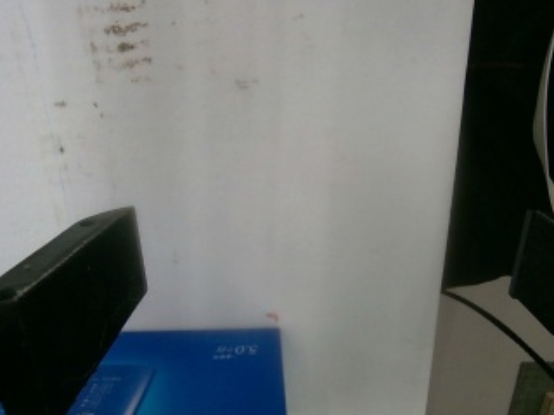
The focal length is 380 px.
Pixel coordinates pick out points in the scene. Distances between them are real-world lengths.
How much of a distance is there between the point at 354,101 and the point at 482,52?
0.183 metres

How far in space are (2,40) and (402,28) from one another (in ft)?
0.878

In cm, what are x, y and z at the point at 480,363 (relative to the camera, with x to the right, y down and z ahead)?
(62.2, 47.9, 111.9)

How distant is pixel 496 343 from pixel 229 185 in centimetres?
115.2

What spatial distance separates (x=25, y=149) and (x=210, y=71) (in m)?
0.144

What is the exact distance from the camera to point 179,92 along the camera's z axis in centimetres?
26.4

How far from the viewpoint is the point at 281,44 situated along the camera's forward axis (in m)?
0.258

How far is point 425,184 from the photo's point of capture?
290mm

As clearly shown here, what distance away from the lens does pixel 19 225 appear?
0.944 ft

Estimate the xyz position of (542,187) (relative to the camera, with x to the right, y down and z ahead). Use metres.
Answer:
(0.277, -0.021, 0.379)

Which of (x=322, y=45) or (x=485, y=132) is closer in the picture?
(x=322, y=45)

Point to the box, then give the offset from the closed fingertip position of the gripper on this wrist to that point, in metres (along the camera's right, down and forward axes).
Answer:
(182, 370), offset (-0.080, 0.109, 0.156)

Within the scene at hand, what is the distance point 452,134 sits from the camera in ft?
0.918

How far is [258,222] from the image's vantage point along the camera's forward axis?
29.4cm

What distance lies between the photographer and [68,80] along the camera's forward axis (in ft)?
0.851

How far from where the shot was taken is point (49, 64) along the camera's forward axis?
0.256 metres

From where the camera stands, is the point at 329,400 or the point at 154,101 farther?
the point at 329,400
